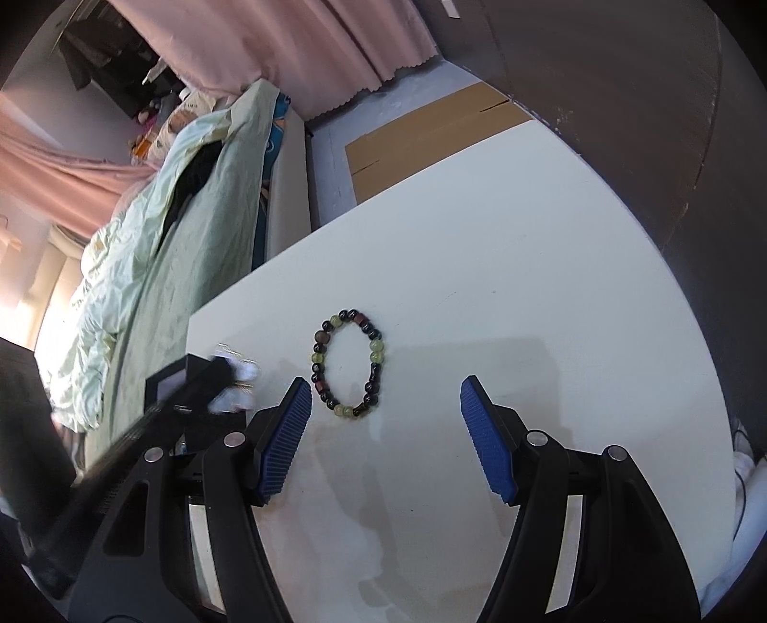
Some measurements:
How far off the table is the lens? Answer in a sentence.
The camera is at 16 cm.
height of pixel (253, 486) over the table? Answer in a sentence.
Its height is 11 cm.
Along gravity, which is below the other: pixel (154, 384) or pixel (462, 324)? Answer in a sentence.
Pixel (462, 324) is lower.
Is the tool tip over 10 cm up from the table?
No.
